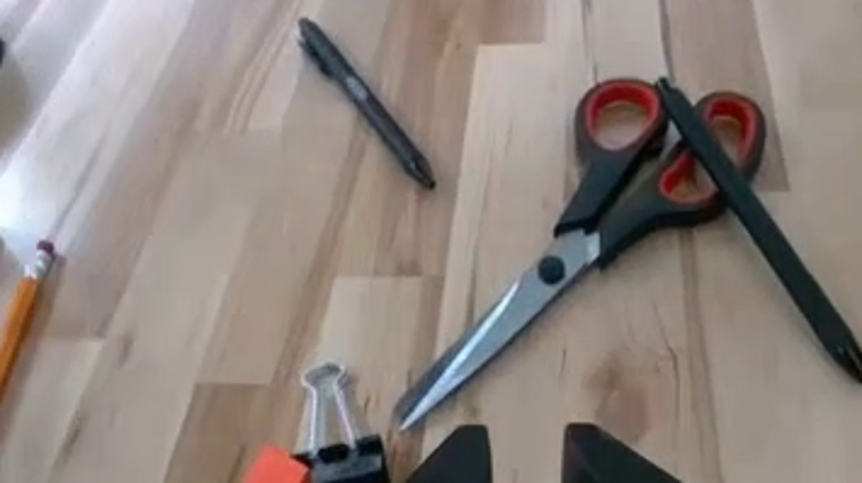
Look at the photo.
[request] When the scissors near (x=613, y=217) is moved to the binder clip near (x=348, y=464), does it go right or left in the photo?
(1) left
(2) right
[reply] 1
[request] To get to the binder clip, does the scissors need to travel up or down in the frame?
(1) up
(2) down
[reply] 2
